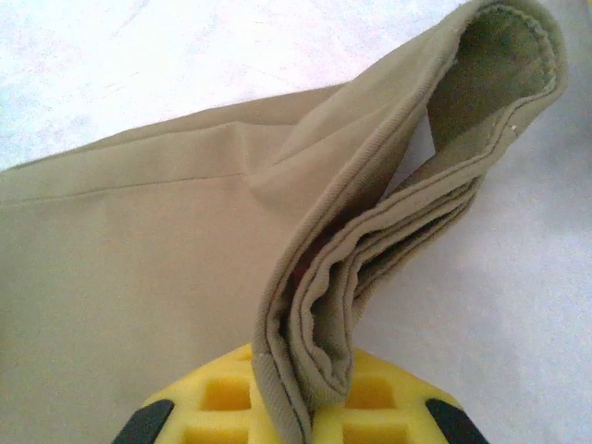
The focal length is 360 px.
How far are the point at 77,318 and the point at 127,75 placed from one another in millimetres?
181

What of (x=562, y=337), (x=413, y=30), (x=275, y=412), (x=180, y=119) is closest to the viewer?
(x=275, y=412)

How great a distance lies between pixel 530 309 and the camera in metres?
0.15

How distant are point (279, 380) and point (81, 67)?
1.089 ft

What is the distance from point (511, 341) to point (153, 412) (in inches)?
5.64

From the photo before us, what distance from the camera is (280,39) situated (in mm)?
223

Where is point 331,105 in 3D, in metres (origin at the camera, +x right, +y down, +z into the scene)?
(0.020, -0.059, 0.181)

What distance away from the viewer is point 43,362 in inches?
9.45

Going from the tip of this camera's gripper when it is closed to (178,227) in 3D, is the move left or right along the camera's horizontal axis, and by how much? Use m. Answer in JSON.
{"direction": "left", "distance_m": 0.071}

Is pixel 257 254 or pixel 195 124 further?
pixel 195 124

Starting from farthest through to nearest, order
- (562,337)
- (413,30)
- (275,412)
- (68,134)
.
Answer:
(68,134)
(413,30)
(562,337)
(275,412)

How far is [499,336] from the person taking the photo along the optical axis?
0.15 meters

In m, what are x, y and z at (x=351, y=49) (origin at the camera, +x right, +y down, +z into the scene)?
(0.033, -0.097, 0.201)

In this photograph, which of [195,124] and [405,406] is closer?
[405,406]

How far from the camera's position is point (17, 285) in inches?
10.46

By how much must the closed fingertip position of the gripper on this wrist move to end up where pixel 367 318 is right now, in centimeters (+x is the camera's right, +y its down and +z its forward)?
(3.4, 1.0, 7.8)

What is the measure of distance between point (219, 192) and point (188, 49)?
0.12 metres

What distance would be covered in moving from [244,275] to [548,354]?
140 millimetres

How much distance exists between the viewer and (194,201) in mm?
220

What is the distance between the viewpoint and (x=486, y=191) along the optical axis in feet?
0.53

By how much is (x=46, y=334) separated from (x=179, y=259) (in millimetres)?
117

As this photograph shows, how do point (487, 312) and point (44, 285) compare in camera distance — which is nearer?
point (487, 312)

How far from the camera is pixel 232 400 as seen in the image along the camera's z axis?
7.3 centimetres

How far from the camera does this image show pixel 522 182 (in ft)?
0.51

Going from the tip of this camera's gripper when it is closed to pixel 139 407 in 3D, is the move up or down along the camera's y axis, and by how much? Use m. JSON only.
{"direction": "down", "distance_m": 0.071}

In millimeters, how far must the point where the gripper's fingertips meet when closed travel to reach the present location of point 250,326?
102

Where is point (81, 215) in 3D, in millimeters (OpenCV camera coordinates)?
(-147, -5, 253)
